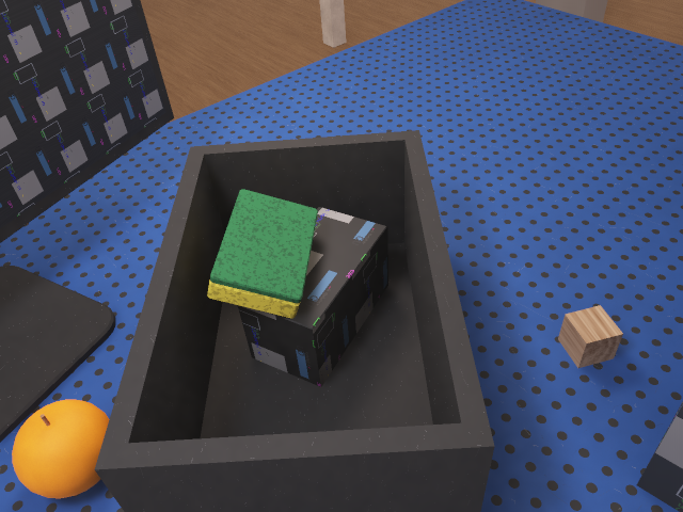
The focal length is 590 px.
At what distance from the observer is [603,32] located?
35.92 inches

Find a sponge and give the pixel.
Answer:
[264, 254]

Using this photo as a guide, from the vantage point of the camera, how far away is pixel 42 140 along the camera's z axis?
496 millimetres

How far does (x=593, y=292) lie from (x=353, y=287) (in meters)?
0.221

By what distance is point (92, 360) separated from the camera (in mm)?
503

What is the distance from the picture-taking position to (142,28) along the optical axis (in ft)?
1.822

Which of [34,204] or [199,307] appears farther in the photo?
[34,204]

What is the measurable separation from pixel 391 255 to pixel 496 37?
52.8 cm

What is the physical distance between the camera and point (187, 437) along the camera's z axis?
0.407 metres

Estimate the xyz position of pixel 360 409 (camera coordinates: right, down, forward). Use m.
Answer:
(0.014, 0.116, 0.447)

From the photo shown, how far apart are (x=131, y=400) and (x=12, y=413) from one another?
0.640ft

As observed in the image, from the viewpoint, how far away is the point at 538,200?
0.622m

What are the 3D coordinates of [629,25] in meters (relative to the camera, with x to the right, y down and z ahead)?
(1.203, -0.966, 2.474)

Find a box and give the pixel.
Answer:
(327, 299)

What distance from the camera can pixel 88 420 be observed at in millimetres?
397

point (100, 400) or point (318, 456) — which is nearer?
point (318, 456)

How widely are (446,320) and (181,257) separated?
7.62 inches

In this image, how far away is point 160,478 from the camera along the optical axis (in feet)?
0.999

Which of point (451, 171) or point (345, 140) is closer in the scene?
point (345, 140)

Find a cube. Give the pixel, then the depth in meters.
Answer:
(589, 336), 0.448 meters
